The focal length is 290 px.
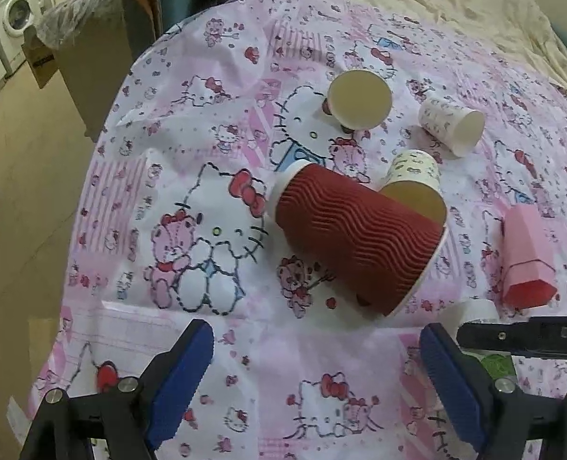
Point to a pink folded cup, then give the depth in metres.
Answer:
(527,260), 0.225 metres

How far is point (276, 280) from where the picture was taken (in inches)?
9.38

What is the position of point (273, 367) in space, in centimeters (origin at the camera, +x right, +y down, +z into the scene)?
(-0.9, 10.2, 20.2)

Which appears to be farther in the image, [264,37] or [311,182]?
[264,37]

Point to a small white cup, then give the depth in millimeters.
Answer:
(451, 125), 291 millimeters

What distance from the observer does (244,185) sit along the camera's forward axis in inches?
10.45

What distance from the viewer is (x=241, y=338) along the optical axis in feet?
0.682

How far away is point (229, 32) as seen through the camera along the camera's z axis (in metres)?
0.337

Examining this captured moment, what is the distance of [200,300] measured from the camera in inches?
8.38

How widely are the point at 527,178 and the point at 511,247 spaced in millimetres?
182

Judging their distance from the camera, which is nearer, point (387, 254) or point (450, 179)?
point (387, 254)

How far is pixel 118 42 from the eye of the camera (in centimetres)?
44.2

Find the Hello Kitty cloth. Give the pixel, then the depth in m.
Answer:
(266, 417), 0.181 m

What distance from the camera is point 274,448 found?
168mm

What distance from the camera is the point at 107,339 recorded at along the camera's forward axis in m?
0.190

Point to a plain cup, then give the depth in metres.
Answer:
(359, 99), 0.287 metres

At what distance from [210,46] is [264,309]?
32.9 centimetres

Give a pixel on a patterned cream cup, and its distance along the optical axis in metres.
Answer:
(413, 180), 0.223 metres

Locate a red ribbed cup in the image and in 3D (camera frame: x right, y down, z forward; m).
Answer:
[357, 237], at (0.050, 0.005, 0.193)

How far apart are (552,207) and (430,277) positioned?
298mm

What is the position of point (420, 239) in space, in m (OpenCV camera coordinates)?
(0.091, 0.005, 0.179)

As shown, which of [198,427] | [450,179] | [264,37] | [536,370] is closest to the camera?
[198,427]

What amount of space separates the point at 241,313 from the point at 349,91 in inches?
9.67
